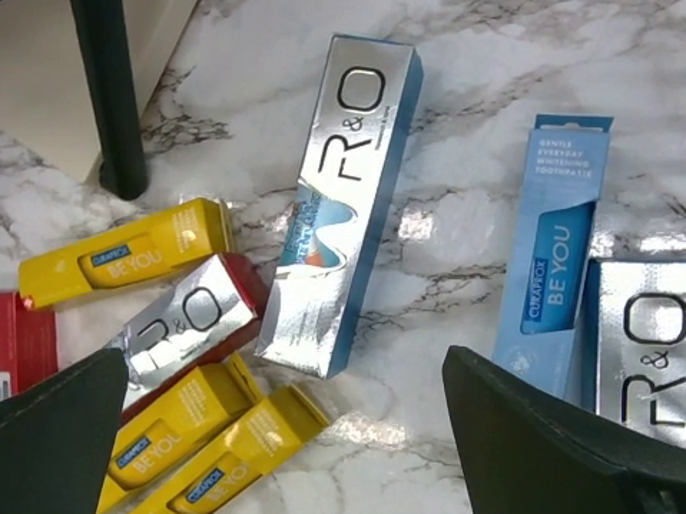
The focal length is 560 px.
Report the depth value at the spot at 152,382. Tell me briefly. The camera is 34.0 cm from the spot at 152,382.
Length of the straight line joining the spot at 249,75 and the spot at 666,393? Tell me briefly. Roughly 29.8 cm in a straight line.
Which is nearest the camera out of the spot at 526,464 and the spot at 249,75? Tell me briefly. That's the spot at 526,464.
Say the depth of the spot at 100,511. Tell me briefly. I'd estimate 35.6 cm.
